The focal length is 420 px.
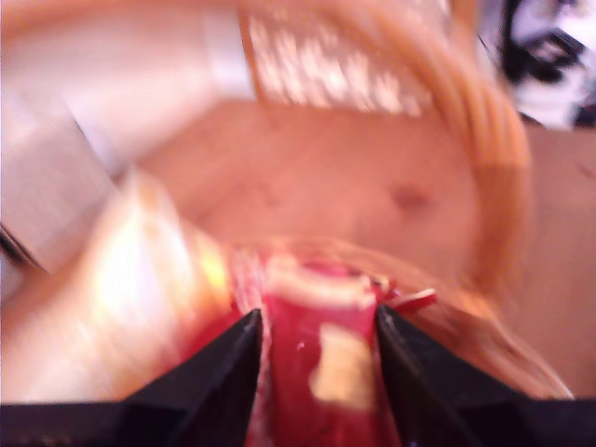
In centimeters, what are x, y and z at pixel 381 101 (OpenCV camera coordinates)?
(9.4, -15.6, 51.5)

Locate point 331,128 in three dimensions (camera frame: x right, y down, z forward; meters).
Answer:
(0.031, -0.117, 0.493)

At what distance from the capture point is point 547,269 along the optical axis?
0.295 meters

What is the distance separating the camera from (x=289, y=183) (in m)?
0.434

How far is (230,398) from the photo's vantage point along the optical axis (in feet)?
0.320

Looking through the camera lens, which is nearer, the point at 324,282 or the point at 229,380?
the point at 229,380

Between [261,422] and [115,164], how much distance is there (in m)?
0.511

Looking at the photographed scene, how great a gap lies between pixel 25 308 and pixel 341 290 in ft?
1.228

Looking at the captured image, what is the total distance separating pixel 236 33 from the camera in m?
0.619

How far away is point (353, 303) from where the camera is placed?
0.128m

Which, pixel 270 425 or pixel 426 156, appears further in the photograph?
pixel 426 156

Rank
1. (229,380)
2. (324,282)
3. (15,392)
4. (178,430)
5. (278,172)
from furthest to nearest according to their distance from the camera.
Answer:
1. (278,172)
2. (15,392)
3. (324,282)
4. (229,380)
5. (178,430)

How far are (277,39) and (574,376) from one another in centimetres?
51.1

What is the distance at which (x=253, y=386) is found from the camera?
0.116 meters

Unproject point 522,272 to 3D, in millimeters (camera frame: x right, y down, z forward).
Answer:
(154, 31, 298)

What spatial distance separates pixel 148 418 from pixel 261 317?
6.6 cm

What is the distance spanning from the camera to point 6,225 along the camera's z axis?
395 millimetres

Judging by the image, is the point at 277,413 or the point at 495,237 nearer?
the point at 277,413

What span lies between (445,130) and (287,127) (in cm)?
18.7

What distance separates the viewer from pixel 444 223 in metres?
0.347

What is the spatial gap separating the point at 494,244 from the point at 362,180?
0.138m

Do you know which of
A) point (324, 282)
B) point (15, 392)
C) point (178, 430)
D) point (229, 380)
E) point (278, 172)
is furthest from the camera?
point (278, 172)

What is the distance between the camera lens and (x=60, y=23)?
0.464 meters
